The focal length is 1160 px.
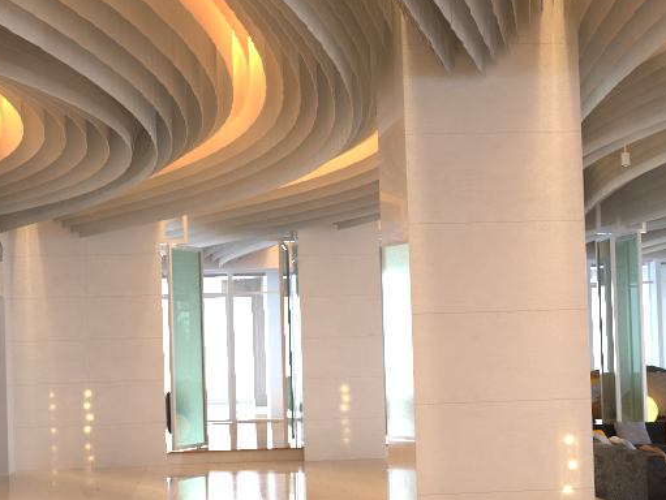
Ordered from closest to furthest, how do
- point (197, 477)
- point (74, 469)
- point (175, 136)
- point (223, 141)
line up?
point (175, 136)
point (223, 141)
point (197, 477)
point (74, 469)

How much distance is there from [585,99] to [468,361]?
9.26 ft

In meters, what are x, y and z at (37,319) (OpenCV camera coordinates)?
(-4.49, 1.06, 17.37)

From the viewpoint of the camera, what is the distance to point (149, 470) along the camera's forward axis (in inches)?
653

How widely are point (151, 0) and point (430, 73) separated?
202 centimetres

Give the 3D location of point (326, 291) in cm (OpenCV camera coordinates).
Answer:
(-10, 63, 1760)

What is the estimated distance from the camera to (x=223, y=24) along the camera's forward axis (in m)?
9.07

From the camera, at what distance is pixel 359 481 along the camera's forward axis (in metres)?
14.4

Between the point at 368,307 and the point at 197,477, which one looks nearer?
the point at 197,477

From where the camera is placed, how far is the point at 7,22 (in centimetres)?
652

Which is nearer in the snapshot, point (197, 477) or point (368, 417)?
point (197, 477)

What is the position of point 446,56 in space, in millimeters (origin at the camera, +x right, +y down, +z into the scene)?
(756, -1289, 7876)

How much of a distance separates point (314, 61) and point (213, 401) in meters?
16.7

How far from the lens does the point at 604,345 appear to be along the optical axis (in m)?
19.1

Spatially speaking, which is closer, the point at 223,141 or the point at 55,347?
the point at 223,141

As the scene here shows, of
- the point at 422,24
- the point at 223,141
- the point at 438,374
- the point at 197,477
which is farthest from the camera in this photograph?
the point at 197,477

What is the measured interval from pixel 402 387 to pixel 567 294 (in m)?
1.36

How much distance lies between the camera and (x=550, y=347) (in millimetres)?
8081

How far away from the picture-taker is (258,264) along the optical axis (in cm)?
2470

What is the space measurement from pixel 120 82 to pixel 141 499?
6250 mm

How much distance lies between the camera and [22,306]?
17.4 meters

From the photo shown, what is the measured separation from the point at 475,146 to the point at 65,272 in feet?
35.0

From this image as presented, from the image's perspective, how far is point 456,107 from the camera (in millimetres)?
8169
